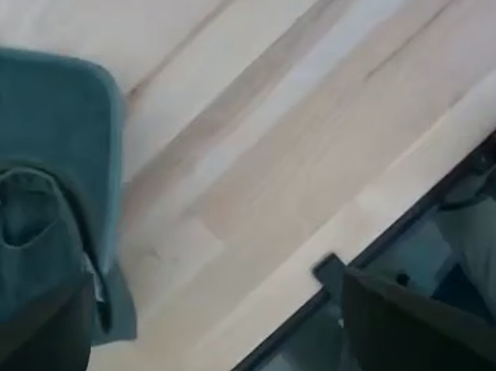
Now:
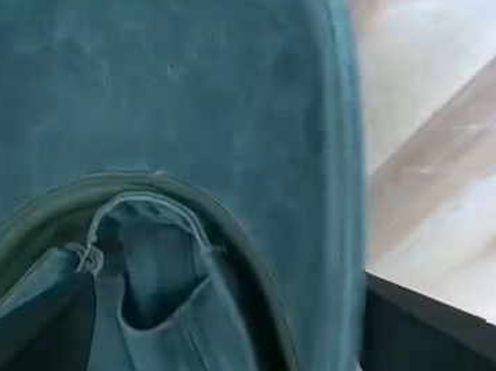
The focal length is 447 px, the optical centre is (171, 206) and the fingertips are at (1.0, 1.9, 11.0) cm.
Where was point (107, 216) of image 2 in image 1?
[3, 179]
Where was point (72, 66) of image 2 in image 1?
out of view
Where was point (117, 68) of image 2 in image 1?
[18, 104]
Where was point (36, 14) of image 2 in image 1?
out of view
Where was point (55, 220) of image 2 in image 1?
out of view
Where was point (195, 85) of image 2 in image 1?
[56, 118]
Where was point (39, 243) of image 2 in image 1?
out of view
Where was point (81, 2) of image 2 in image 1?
[6, 71]
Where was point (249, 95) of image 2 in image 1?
[80, 125]
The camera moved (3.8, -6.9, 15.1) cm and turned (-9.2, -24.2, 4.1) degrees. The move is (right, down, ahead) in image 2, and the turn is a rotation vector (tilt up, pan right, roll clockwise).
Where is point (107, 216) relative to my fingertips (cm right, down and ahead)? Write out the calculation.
Match in image 1: (3, 179)
Lens distortion: small
Corrected for the turn = (3, 179) rotated by (9.2, 24.2, -4.1) degrees = (194, 114)
Parallax in y = 114 - 216 = -102 px
Pixels from centre = 114 - 206 = -92 px
Depth = (focal length * move down - pixels from centre * move ahead) / parallax = (447 * (-6.9) - (-92) * 15.1) / (-102) = (-3084.3 - (-1389.2)) / (-102) = -1695.1 / (-102) = 16.6 cm
Right of the camera = (x - centre x) * depth / focal length = (107 - 171) * 16.6 / 447 = -2.4 cm
Down from the camera = (y - centre y) * depth / focal length = (216 - 206) * 16.6 / 447 = 0.4 cm
From the fingertips = (right, down, depth) - fingertips = (-2.4, 0.4, 16.6) - (1.0, 1.9, 11.0) = (-3.4, -1.5, 5.6) cm
Between the fingers? no
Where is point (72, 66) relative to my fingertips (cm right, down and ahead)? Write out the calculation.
Match in image 1: out of view, so can't triangulate
Depth: about 15.6 cm
Right of the camera = (x - centre x) * depth / focal length = (72 - 171) * 15.6 / 447 = -3.5 cm
Down from the camera = (y - centre y) * depth / focal length = (66 - 206) * 15.6 / 447 = -4.9 cm
From the fingertips = (right, down, depth) - fingertips = (-3.5, -4.9, 15.6) - (1.0, 1.9, 11.0) = (-4.5, -6.8, 4.6) cm
Between the fingers? no
